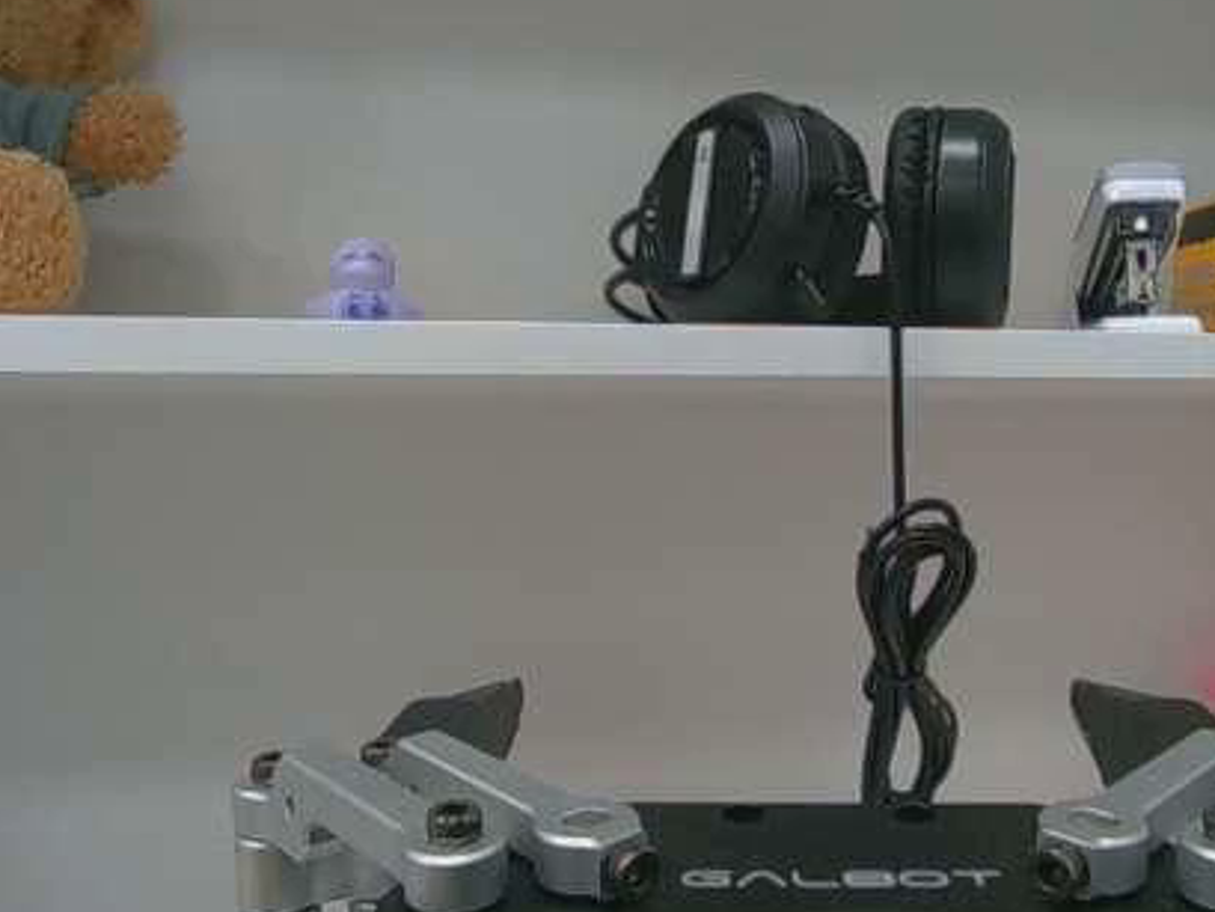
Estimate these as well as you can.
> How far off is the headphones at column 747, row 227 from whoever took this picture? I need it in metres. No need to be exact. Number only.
0.44
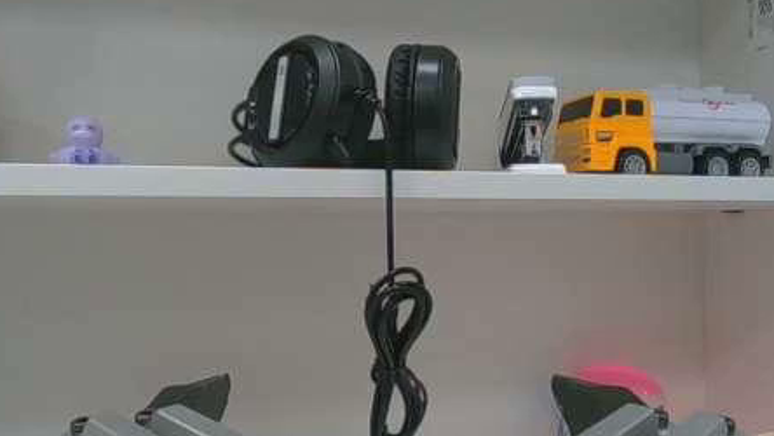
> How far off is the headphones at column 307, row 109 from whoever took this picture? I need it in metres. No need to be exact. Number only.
0.45
